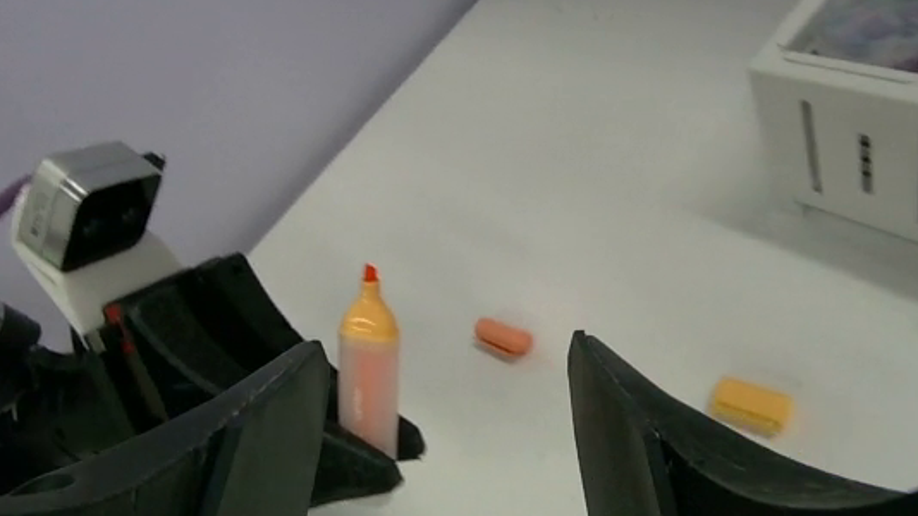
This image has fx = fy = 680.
Operator: How far to the left or right of where the gripper is pointing is the orange highlighter at (x=367, y=336), in inches? Format: JSON Use signs: + is right.
Robot: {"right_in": -1.3}
Operator: Along the approach vector, what's the offset from the TCP to the orange highlighter at (x=367, y=336), in inches? Format: JSON
Robot: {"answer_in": 2.5}
